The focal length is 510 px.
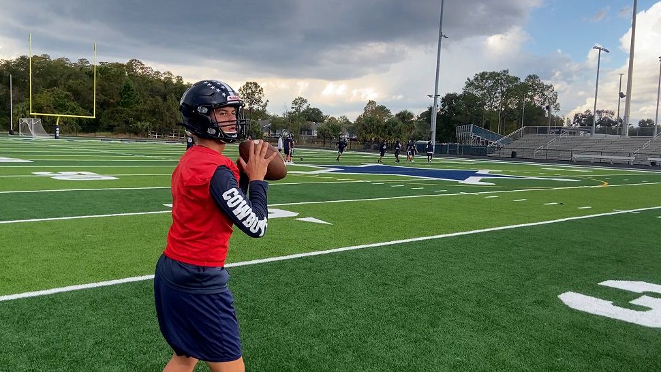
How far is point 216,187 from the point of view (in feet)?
7.13

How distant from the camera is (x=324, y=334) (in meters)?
3.81

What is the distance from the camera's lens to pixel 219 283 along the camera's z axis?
2309mm

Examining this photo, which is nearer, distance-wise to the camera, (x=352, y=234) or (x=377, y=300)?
(x=377, y=300)

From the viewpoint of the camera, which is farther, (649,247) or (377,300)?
(649,247)

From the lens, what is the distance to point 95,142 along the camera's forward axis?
42625 millimetres

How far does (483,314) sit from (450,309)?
10.9 inches

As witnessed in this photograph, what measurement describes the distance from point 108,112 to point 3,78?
15.9m

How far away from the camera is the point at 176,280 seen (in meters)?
2.29

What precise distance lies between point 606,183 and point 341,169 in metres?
10.3

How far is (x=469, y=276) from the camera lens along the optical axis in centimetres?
550

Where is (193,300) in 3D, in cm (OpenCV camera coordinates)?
(-61, 51, 226)

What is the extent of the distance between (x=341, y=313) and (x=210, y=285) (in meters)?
2.19

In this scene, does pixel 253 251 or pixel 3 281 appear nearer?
pixel 3 281

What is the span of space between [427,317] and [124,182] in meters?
11.3

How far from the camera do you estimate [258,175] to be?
2.40m

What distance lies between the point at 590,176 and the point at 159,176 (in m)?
19.0

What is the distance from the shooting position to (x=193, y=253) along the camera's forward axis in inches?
90.6

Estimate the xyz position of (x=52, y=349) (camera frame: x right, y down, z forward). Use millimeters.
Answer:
(-1854, 1089, 3396)

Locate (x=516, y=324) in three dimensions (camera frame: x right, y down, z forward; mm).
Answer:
(1530, 1138, 4176)

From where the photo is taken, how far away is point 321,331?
3.88 metres

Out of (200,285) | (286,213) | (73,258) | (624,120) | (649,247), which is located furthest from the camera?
(624,120)

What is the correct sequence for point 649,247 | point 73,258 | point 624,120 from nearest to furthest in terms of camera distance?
point 73,258 → point 649,247 → point 624,120
